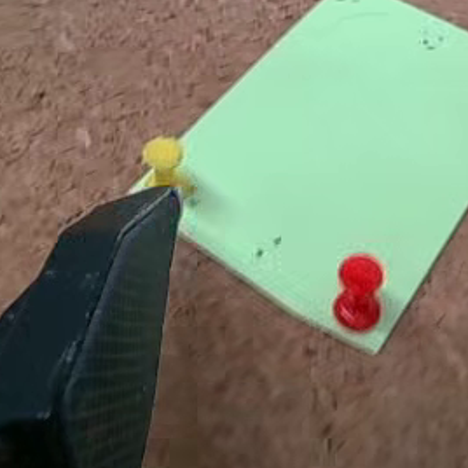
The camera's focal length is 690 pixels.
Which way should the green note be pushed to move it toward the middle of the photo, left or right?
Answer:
left
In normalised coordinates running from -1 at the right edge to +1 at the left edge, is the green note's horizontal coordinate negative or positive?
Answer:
negative
